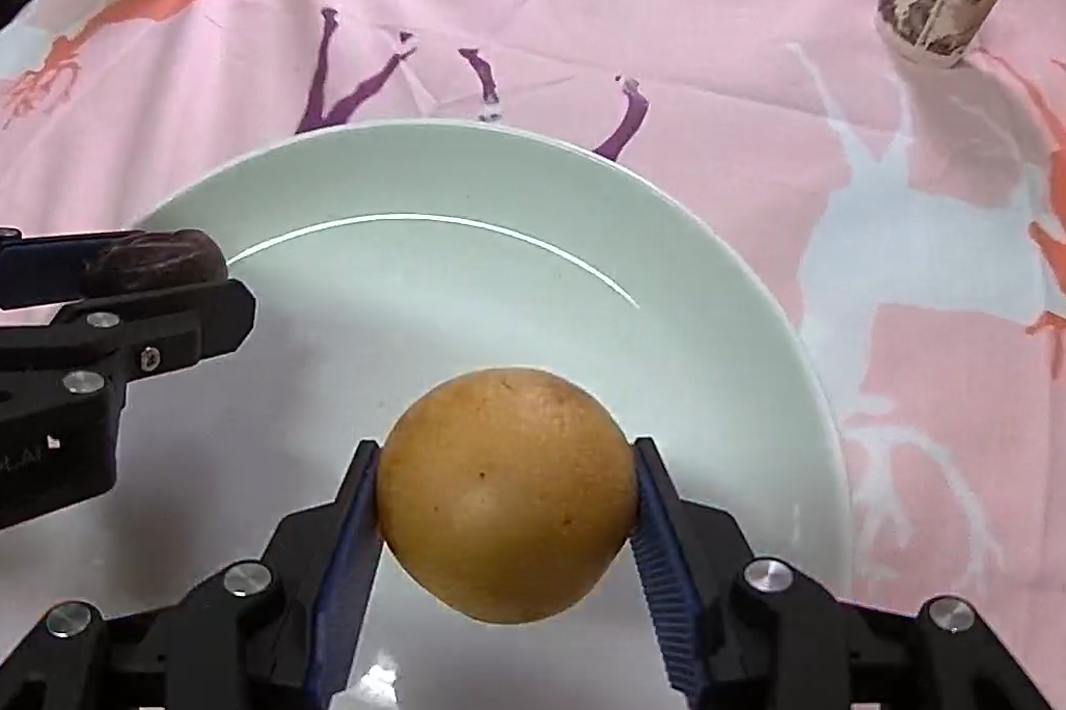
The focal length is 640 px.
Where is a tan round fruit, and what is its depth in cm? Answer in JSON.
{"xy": [507, 495], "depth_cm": 9.7}
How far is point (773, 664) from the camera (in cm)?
5.9
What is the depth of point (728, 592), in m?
0.074
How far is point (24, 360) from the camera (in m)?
0.084
